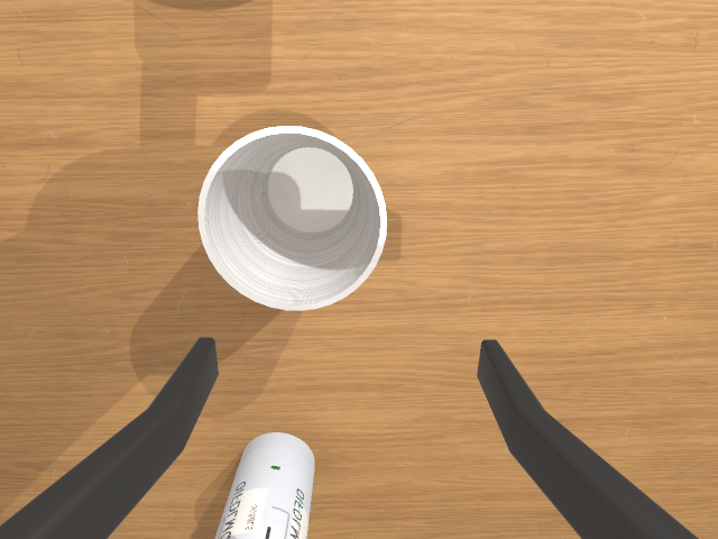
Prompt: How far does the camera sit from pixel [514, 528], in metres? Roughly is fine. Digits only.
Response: 0.39

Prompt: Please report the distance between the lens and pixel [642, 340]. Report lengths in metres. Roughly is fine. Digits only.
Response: 0.33

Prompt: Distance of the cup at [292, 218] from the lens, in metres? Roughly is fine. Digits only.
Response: 0.30

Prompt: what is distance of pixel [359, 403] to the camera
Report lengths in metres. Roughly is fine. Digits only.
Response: 0.35

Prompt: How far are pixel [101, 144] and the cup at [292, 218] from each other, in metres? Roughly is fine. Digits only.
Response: 0.12

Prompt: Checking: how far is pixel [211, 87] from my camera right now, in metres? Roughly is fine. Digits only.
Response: 0.27

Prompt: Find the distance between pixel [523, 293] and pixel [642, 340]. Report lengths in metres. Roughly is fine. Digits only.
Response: 0.10

